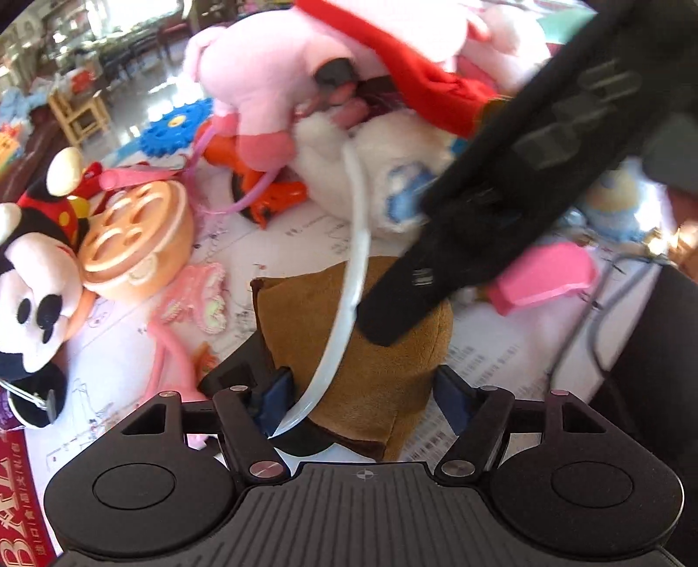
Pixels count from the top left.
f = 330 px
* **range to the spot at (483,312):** 18.7 centimetres.
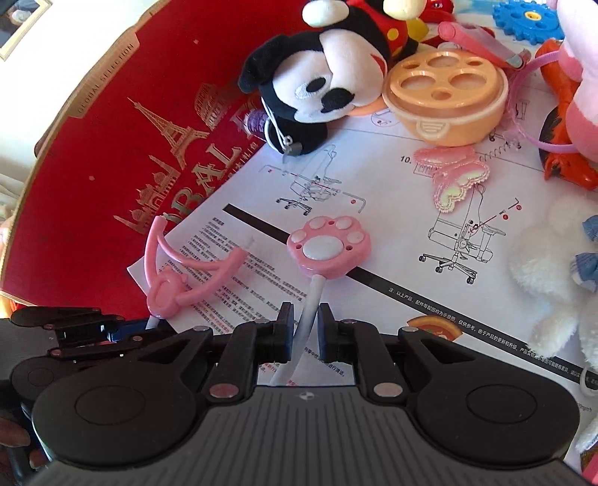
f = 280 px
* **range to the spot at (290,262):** 22.6 centimetres.
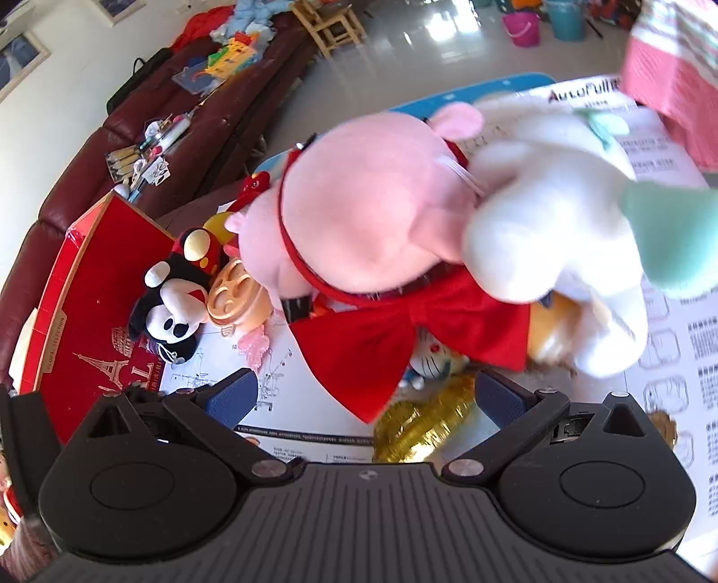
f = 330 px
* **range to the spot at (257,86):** 159.5 centimetres.
